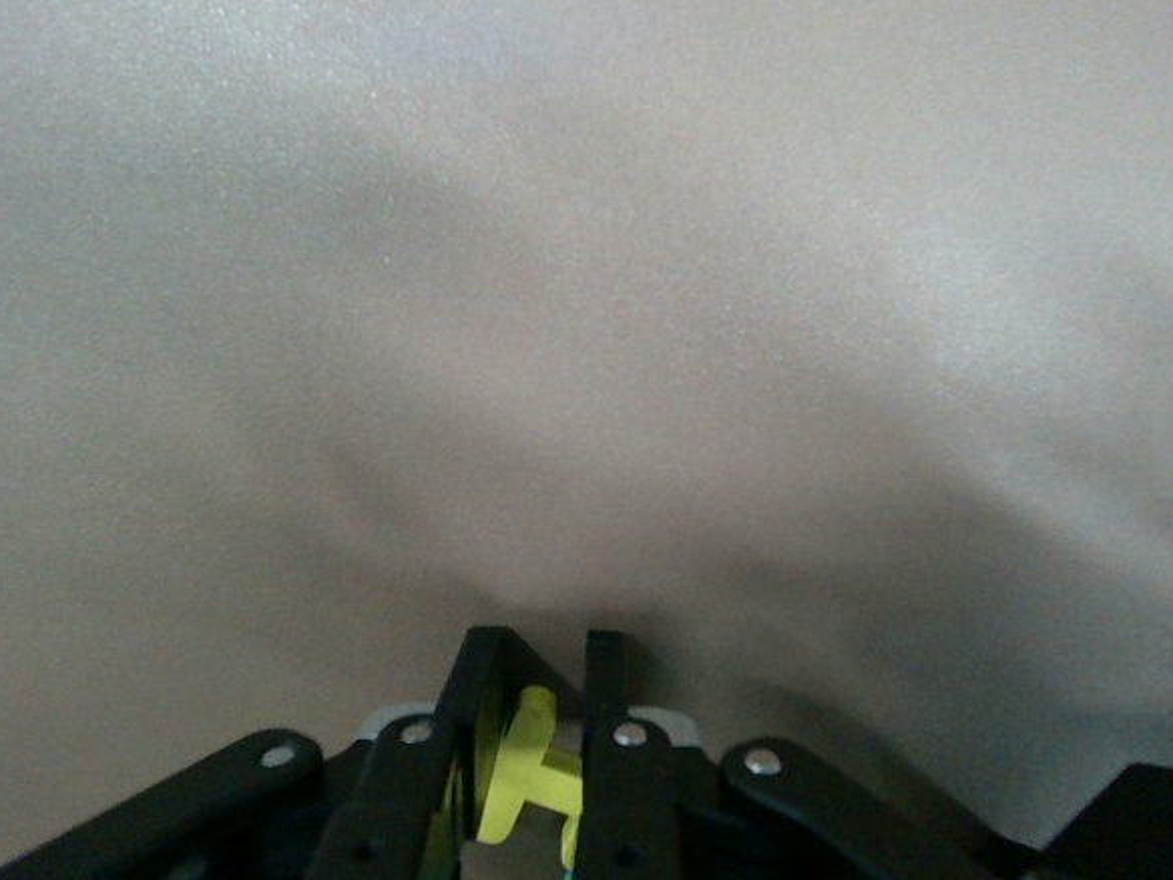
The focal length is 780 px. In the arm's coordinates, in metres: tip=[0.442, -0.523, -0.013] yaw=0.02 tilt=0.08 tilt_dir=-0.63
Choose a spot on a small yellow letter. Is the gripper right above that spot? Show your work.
Small yellow letter: at (521, 770)
Where the gripper would land: (543, 700)
Offset right in the picture ≈ -0.004 m
Offset up in the picture ≈ -0.001 m
Picture right, in the arm's axes = (cos(yaw), sin(yaw)) = (cos(0.02), sin(0.02)) = (1.000, 0.020)
Picture up, in the arm's axes = (-sin(yaw), cos(yaw)) = (-0.020, 1.000)
Move = offset right * picture right + offset up * picture up = -0.004 * (1.000, 0.020) + (-0.001) * (-0.020, 1.000) = (-0.004, -0.001) m
New position = tip + move = (0.442, -0.523) + (-0.004, -0.001) = (0.438, -0.524) m
Length of the move = sqrt((-0.004)^2 + (-0.001)^2) = 0.004 m
Lined up (within 0.02 m)? 0.004 < 0.02, so yes
